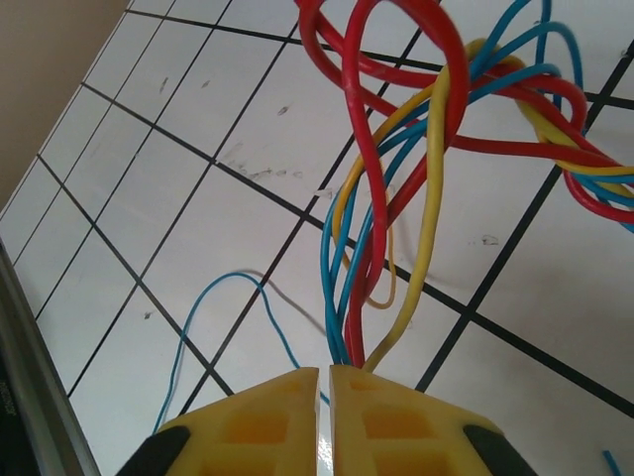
| which farther the spot at pixel (175, 350) or the spot at pixel (483, 207) | the spot at pixel (175, 350) |
| the spot at pixel (24, 264) depth estimate | 38.7 cm |
| the spot at pixel (55, 244) or the spot at pixel (499, 408) farther away | the spot at pixel (55, 244) |
| estimated depth of the spot at pixel (425, 361) | 15.8 cm |
| the spot at pixel (483, 207) → the spot at pixel (499, 408) length | 7.9 cm |
| Euclidean the spot at pixel (175, 350)–the spot at pixel (55, 244) | 21.5 cm |
